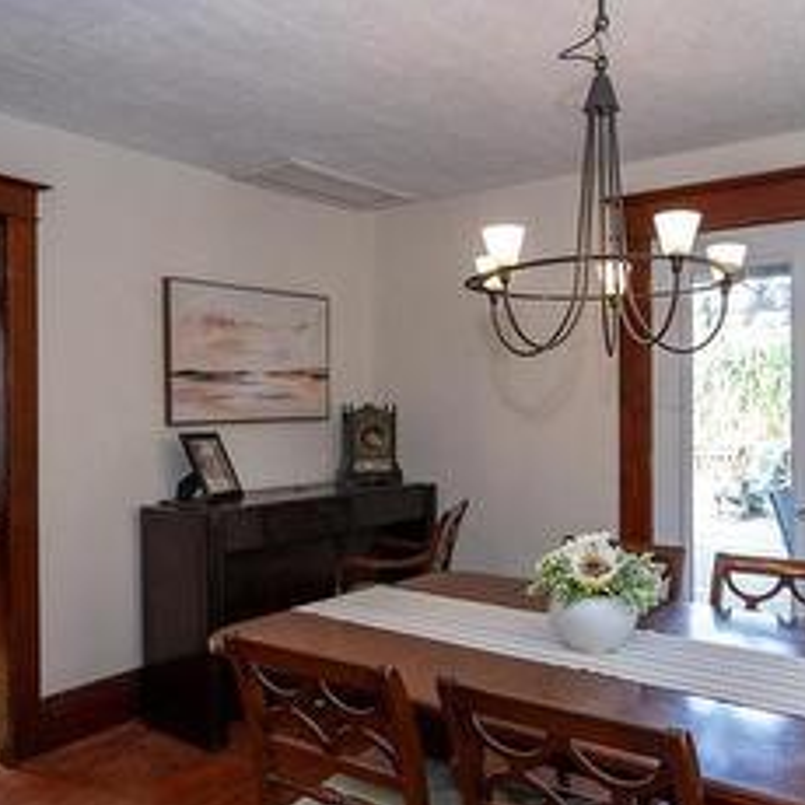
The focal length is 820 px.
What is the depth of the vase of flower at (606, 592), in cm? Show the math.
Endpoints: (529, 590), (666, 590)
True span ≈ 33.1 cm
Apparent span = 666 - 529 = 137 px
Distance = focal length × true span / apparent span = 820 × 33.1 / 137 = 198.1 cm
